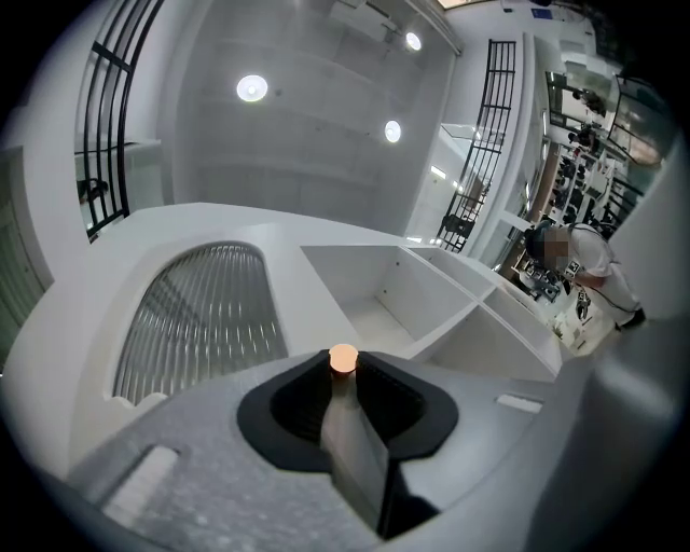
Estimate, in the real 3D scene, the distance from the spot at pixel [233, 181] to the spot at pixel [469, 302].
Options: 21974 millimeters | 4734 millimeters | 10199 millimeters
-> 4734 millimeters
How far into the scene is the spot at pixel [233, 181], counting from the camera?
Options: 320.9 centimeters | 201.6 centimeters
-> 320.9 centimeters
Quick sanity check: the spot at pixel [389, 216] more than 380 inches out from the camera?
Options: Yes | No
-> No
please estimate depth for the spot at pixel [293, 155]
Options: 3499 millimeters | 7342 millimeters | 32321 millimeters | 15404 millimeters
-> 3499 millimeters
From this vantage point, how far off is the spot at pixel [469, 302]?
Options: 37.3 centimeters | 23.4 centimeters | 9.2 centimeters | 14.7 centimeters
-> 37.3 centimeters
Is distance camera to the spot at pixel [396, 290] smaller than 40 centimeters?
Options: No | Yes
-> No
